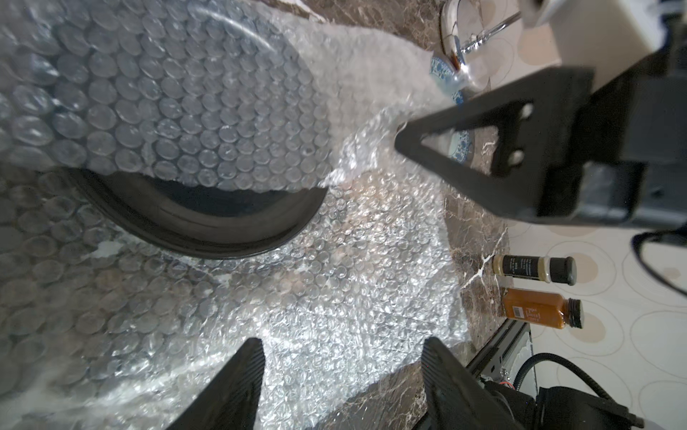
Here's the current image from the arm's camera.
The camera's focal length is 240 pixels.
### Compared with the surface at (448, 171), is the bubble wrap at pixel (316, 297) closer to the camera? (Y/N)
N

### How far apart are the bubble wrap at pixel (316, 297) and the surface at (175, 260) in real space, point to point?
Approximately 4.0 inches

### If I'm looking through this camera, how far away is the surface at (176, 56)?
Approximately 4.8 inches

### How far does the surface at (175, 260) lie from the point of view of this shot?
Approximately 5.3 inches

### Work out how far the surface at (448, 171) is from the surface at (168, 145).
Approximately 5.8 inches

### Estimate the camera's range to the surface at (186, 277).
Approximately 5.4 inches

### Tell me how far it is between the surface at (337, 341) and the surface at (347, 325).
Approximately 0.6 inches

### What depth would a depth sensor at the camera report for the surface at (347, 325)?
Approximately 8.3 inches

